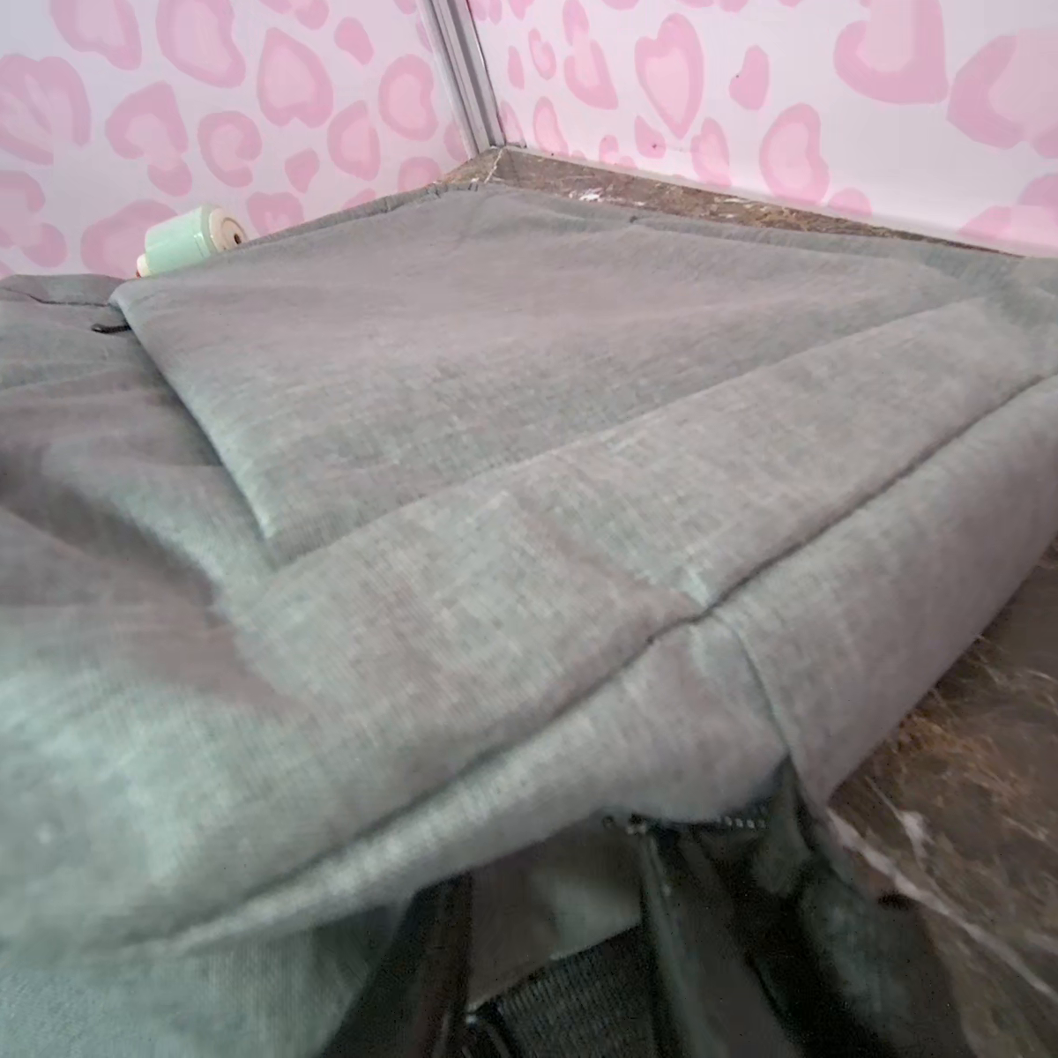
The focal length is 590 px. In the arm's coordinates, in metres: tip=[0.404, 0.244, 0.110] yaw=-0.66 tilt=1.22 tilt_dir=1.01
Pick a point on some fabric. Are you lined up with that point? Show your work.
Fabric: pixel (517, 512)
Spot straight below the gripper: (558, 869)
Error right in the picture ≈ 0.004 m
Error up in the picture ≈ 0.037 m
Picture right, in the arm's axes = (cos(yaw), sin(yaw)) = (cos(-0.66), sin(-0.66)) = (0.790, -0.613)
Picture up, in the arm's axes = (-sin(yaw), cos(yaw)) = (0.613, 0.790)
Move = error right × picture right + error up × picture up = 0.004 × (0.790, -0.613) + 0.037 × (0.613, 0.790) = (0.026, 0.027) m
New position = tip + move = (0.404, 0.244) + (0.026, 0.027) = (0.430, 0.271) m
Length of the move = √(0.026² + 0.027²) = 0.037 m
Lined up (within 0.02 m)? 0.037 ≥ 0.02, so no
